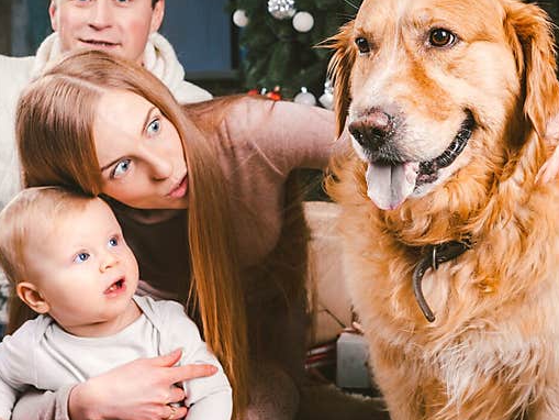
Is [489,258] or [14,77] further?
[14,77]

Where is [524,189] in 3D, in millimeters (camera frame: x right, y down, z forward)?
(336, -28, 1022)

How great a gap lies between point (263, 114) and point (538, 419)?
63 cm

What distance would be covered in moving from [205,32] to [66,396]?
1.23 metres

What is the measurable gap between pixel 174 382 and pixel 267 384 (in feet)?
0.77

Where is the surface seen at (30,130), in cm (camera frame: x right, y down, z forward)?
(-35, -11, 108)

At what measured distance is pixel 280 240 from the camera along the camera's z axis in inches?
49.7

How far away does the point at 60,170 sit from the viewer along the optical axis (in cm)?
106

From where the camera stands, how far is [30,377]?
107 centimetres

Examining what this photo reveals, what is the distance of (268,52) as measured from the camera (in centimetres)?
198

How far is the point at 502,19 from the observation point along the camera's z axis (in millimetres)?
978

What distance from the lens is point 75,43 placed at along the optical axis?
46.3 inches

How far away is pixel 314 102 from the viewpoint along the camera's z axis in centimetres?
150

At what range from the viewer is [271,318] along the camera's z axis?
1297 mm

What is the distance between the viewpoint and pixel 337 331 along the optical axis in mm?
1526

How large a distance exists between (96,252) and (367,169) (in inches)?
14.8

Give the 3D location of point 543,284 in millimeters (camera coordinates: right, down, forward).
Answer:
(368, 104, 1041)

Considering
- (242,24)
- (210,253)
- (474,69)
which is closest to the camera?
(474,69)

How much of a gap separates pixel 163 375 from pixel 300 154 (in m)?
0.39

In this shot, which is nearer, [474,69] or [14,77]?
[474,69]

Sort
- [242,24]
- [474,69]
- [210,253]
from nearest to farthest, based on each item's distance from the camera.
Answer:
1. [474,69]
2. [210,253]
3. [242,24]

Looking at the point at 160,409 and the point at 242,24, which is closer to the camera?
the point at 160,409

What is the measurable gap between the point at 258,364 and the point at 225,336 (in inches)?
5.6
